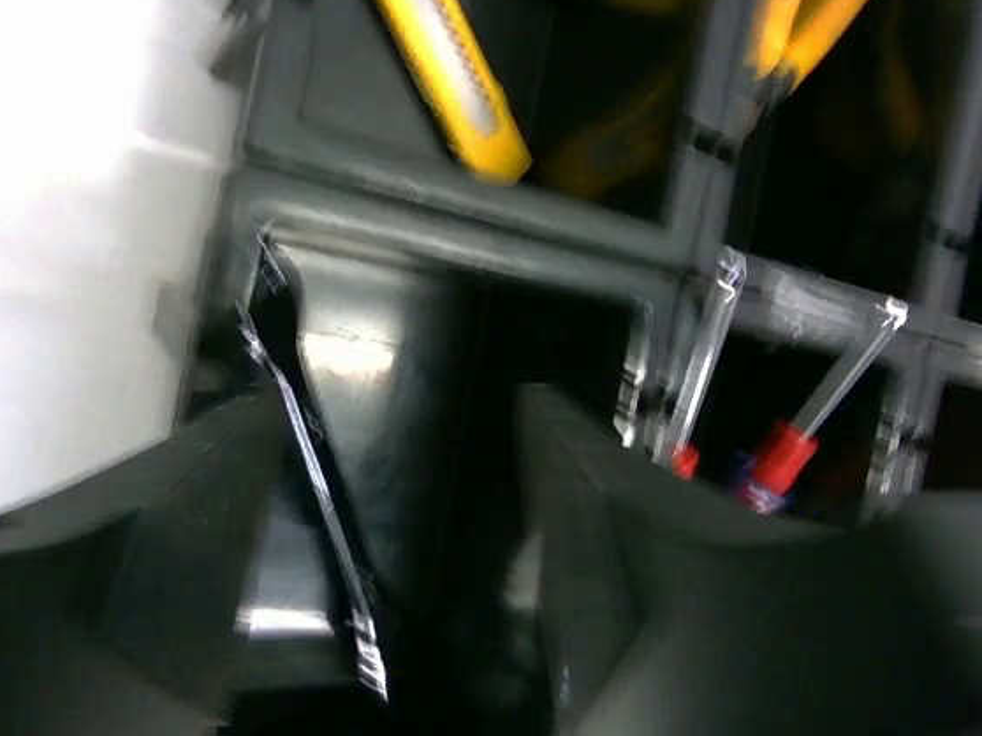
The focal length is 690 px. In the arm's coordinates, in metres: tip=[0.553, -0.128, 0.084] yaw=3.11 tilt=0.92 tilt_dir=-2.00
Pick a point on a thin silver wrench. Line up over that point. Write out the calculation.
Thin silver wrench: pixel (324, 504)
Where the gripper would land: (303, 362)
Error right in the image ~ 0.008 m
Error up in the image ~ -0.048 m
Image right, in the arm's axes = (cos(yaw), sin(yaw)) = (cos(3.11), sin(3.11)) = (-1.000, 0.032)
Image up, in the arm's axes = (-sin(yaw), cos(yaw)) = (-0.032, -1.000)
Move = error right * image right + error up * image up = 0.008 * (-1.000, 0.032) + (-0.048) * (-0.032, -1.000) = (-0.006, 0.048) m
New position = tip + move = (0.553, -0.128) + (-0.006, 0.048) = (0.547, -0.080) m
Distance to move = sqrt((-0.006)**2 + 0.048**2) = 0.048 m
Lined up already (within 0.02 m)? 0.048 >= 0.02, so no
